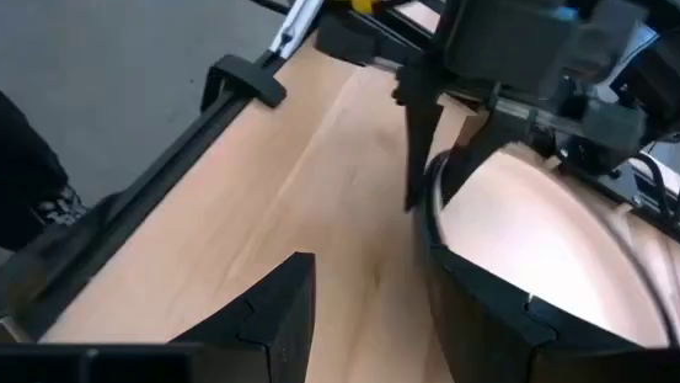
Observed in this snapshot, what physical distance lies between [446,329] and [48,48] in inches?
61.40

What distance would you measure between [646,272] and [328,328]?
37.7 centimetres

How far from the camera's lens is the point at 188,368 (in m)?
0.04

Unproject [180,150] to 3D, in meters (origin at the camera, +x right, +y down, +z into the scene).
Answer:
(-0.110, -0.028, 0.272)

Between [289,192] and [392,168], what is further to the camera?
[392,168]

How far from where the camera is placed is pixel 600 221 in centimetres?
42.7

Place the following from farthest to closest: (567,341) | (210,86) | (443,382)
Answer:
1. (210,86)
2. (443,382)
3. (567,341)

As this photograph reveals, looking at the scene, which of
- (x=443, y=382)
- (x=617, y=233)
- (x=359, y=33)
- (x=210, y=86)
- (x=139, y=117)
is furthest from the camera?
(x=139, y=117)

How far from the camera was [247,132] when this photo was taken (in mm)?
305

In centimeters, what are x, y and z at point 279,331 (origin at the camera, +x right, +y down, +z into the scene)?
(-1.0, 2.3, 6.5)

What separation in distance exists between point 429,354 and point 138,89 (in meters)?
1.33

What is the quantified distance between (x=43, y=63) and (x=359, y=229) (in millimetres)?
1355

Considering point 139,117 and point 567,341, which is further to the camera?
point 139,117

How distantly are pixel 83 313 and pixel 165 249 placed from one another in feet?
0.17

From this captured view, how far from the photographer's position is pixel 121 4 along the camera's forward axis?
1.48 m

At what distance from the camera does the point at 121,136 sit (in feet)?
3.84

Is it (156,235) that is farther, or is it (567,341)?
(156,235)

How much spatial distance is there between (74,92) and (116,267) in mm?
1237

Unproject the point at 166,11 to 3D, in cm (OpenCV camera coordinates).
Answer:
(-68.3, -70.7, 155.6)

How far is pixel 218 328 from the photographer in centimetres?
6.3

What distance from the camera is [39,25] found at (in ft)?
4.18

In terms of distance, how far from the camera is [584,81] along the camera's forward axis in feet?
0.71

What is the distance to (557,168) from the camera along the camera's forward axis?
466 millimetres
